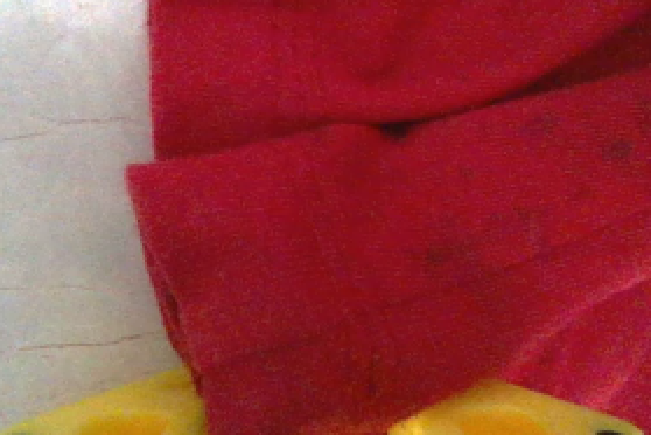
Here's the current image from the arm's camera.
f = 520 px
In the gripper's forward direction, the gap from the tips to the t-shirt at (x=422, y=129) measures 0.02 m.
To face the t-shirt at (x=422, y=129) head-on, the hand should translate 0.02 m right and 0.04 m up.
